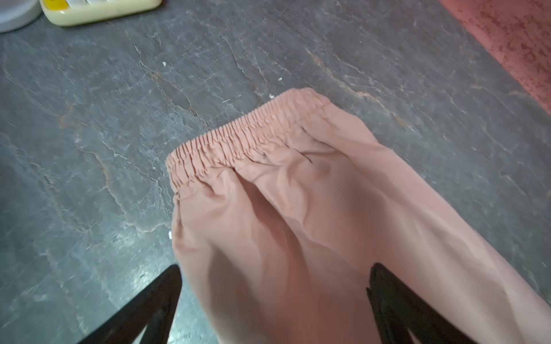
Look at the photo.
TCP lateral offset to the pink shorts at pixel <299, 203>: Right by 2.4 centimeters.
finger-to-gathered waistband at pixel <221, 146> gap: 9.8 centimeters.
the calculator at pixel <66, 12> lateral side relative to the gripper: Left.
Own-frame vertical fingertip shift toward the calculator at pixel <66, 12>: Up.
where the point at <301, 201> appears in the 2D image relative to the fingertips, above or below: Above.
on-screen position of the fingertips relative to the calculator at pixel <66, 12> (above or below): Below.
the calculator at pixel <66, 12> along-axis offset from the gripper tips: 20.8 centimeters.
